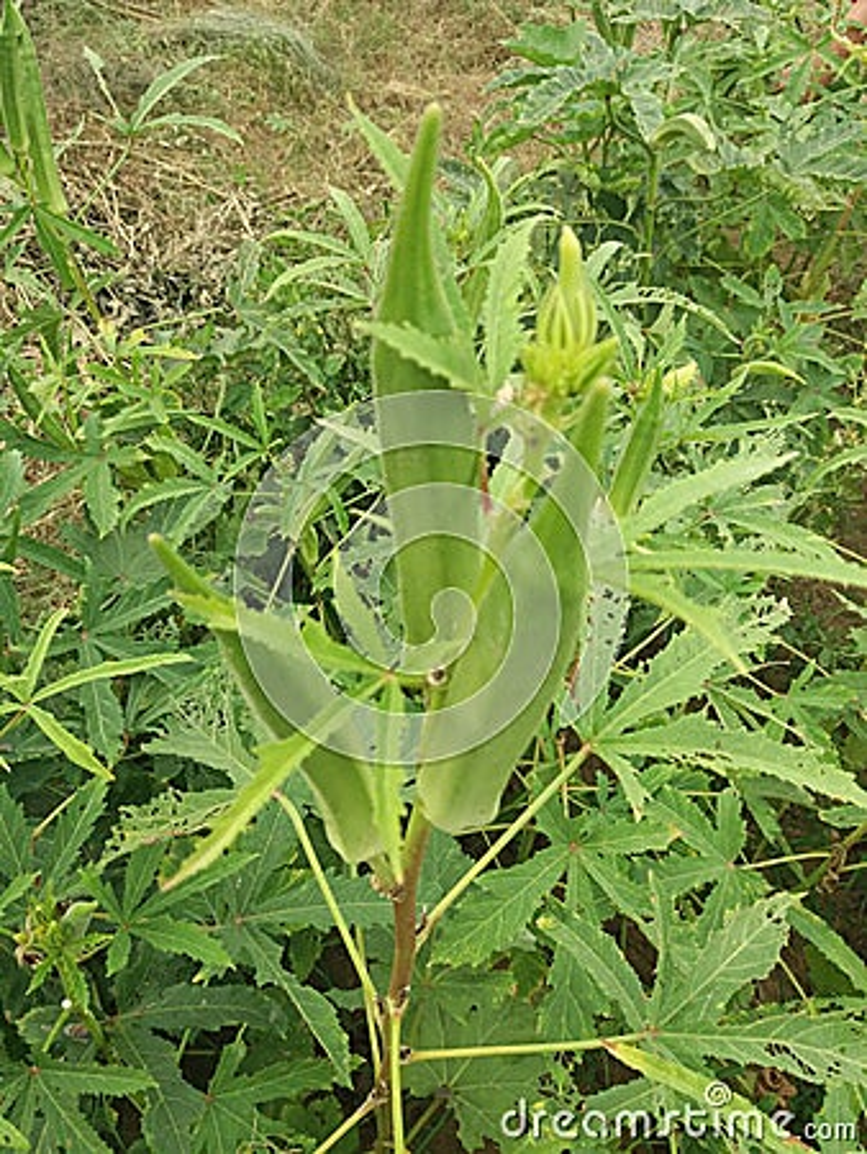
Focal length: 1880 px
Set the gripper width for the green okra pod seen at [409, 429]: how wide is it?
Options: 1 centimeter | 6 centimeters | 12 centimeters | 3 centimeters
3 centimeters
how long is the green flower bud seen at [563, 329] actually, not in the image
Options: 8 centimeters | 5 centimeters
5 centimeters
Longest side of the green okra pod seen at [409, 429] — how long?
Options: 15 centimeters | 10 centimeters | 7 centimeters
15 centimeters
